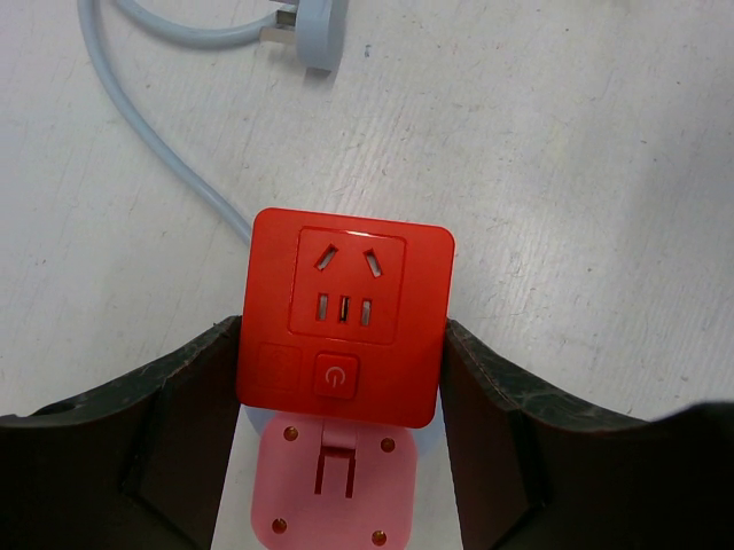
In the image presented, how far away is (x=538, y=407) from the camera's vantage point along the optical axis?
7.7cm

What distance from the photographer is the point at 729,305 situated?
0.736 ft

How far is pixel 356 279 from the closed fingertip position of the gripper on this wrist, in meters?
0.03

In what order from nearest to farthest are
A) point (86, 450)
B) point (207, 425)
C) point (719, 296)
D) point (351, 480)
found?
point (86, 450) → point (207, 425) → point (351, 480) → point (719, 296)

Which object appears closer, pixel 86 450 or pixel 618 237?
pixel 86 450

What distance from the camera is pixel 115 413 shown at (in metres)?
0.07

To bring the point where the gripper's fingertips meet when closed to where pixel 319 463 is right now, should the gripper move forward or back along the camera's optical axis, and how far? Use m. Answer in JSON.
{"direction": "forward", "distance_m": 0.033}

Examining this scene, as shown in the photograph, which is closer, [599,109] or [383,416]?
[383,416]

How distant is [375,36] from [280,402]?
0.19 meters

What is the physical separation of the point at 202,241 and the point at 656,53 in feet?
0.82

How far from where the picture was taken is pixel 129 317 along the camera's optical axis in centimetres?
23.2

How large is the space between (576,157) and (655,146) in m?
0.04

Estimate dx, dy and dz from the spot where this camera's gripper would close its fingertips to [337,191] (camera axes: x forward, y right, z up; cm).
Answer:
(8.1, -0.5, 6.1)

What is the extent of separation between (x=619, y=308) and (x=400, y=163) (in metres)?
0.13

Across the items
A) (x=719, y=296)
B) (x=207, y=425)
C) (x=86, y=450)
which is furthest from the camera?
(x=719, y=296)

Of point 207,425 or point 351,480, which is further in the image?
point 351,480

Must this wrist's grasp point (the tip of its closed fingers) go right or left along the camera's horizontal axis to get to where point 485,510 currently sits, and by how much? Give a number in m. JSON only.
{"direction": "right", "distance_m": 0.031}

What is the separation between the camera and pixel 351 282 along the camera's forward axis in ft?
0.42

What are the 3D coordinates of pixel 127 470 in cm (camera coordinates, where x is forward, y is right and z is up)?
(7.4, -3.8, -3.2)

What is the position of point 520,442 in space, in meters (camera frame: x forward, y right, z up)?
(0.071, 0.026, -0.026)

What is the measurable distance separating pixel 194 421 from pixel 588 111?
23.2cm

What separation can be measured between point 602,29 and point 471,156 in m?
0.09

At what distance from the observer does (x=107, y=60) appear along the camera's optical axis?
234 mm

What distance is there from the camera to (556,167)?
0.23 metres

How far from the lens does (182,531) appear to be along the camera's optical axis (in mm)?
96

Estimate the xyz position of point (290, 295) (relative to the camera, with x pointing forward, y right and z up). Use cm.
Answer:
(13.0, -1.9, -0.5)

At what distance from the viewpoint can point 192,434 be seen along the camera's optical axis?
10.1 cm
